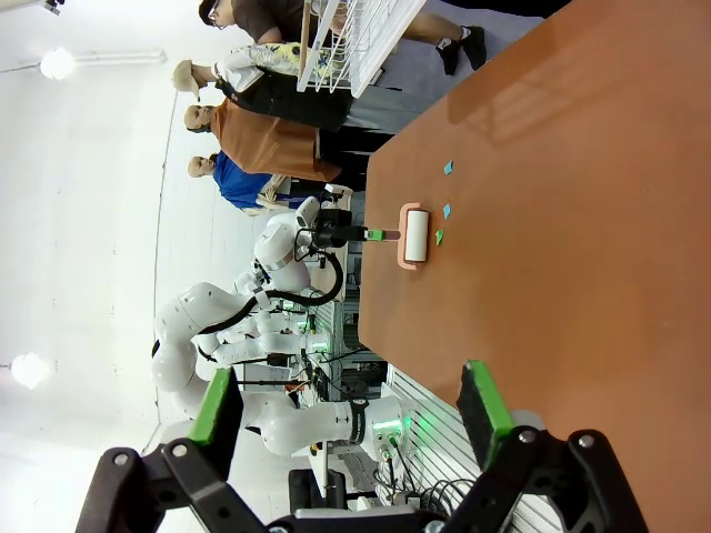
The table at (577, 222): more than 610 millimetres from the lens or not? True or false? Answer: false
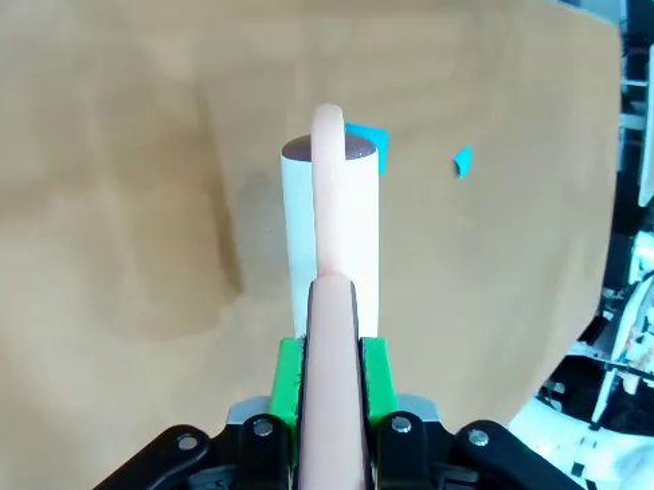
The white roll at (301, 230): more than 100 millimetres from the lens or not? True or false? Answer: true
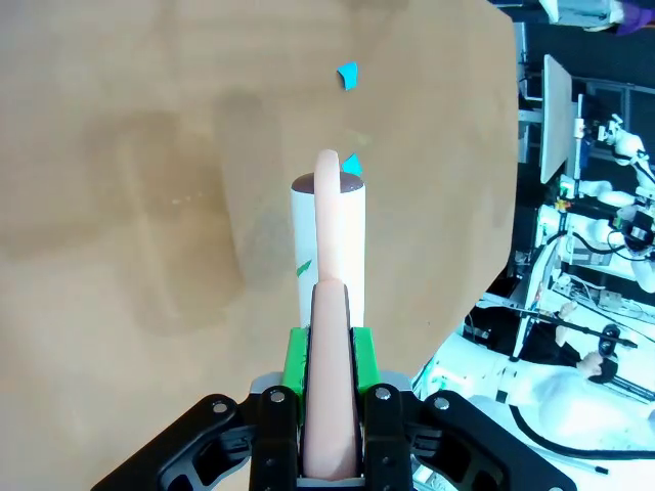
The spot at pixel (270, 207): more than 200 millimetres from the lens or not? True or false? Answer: true
